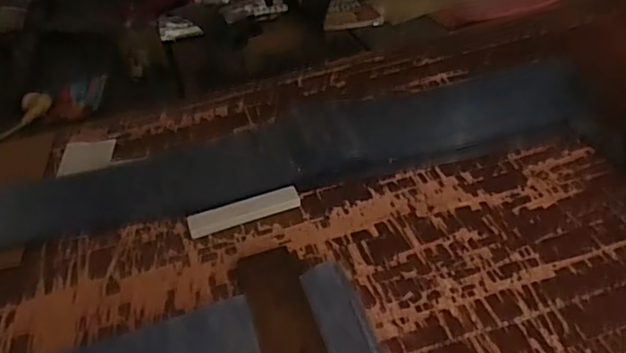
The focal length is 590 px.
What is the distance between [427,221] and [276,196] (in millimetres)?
154

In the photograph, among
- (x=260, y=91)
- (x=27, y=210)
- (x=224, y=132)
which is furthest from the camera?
(x=260, y=91)

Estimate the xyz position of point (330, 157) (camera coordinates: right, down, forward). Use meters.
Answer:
(0.019, -0.021, 0.628)

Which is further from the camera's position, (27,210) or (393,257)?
(27,210)

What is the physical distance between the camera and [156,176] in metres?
0.65

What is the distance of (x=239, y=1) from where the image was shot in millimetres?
987

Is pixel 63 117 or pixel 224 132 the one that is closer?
pixel 224 132

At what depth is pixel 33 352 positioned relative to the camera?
48.6cm

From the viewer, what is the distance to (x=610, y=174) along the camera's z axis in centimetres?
57.5

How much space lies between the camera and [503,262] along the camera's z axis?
1.666 feet

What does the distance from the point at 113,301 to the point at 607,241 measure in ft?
1.45

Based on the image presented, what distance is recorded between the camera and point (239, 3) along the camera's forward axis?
0.98 meters

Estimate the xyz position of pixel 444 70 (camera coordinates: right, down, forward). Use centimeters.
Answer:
(17.5, -14.1, 77.7)

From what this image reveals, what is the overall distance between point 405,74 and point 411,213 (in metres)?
0.27

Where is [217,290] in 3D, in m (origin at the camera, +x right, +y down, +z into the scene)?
(-0.085, 0.101, 0.520)

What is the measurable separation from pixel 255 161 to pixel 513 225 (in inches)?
10.77

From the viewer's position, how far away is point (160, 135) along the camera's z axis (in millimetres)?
725

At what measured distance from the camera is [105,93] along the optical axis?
0.83m

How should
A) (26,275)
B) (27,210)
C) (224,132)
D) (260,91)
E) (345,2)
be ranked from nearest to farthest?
1. (26,275)
2. (27,210)
3. (224,132)
4. (260,91)
5. (345,2)

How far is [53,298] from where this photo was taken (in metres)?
0.53

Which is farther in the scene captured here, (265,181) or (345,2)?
(345,2)

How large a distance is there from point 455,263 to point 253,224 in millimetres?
198

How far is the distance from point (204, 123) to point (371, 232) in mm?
293
